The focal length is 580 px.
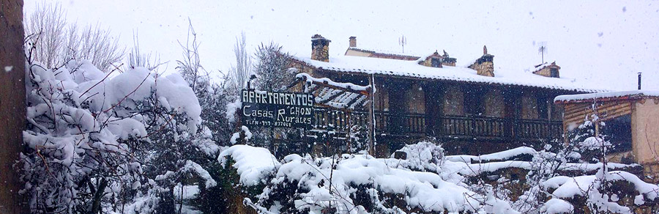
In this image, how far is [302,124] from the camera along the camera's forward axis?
39.7 ft

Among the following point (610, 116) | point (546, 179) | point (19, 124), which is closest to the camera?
point (19, 124)

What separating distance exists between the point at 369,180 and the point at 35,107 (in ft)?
11.7

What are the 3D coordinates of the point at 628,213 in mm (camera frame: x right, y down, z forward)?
(3201, 1140, 6156)

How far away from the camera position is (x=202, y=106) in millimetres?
12008

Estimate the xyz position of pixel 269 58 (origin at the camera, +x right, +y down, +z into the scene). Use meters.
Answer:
(-1.98, -1.57, 18.81)

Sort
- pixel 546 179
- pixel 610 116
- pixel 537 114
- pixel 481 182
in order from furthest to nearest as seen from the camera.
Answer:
1. pixel 537 114
2. pixel 610 116
3. pixel 546 179
4. pixel 481 182

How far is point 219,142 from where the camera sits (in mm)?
11719

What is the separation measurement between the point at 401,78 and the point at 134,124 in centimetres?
1663

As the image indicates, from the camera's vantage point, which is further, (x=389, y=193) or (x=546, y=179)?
(x=546, y=179)

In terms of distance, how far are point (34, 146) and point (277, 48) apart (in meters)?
16.7

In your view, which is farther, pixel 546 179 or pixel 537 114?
pixel 537 114

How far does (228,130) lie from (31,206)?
28.5ft

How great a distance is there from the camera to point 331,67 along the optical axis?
17.8m

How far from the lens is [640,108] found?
16438 mm

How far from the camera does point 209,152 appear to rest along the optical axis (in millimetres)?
10250

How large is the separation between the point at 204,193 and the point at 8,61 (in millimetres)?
7238

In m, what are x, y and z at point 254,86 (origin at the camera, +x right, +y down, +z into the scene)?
(-2.51, -0.70, 19.27)

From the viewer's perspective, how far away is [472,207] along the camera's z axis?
574 cm

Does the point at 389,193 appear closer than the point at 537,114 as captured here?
Yes

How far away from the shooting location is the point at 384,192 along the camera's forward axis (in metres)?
6.25

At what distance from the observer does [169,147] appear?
998 centimetres

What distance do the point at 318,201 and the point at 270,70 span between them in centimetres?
1334
